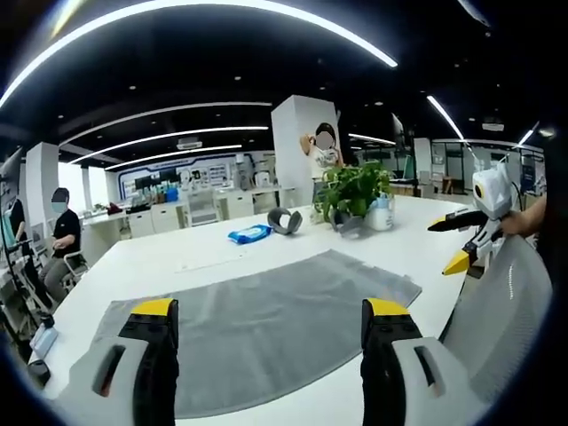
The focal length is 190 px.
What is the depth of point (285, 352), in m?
0.234
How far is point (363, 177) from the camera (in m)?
0.716
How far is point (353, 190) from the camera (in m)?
0.729
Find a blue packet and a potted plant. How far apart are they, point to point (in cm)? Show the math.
Blue packet: at (247, 235), depth ≈ 77.0 cm
Potted plant: at (353, 188), depth ≈ 72.8 cm
Gap in the image plane ≈ 48.1 cm
Depth gap = 77.0 − 72.8 = 4.2 cm
Straight-line distance = √(gap in the image plane² + depth gap²) = √(48.1² + 4.2²) = 48.3 cm
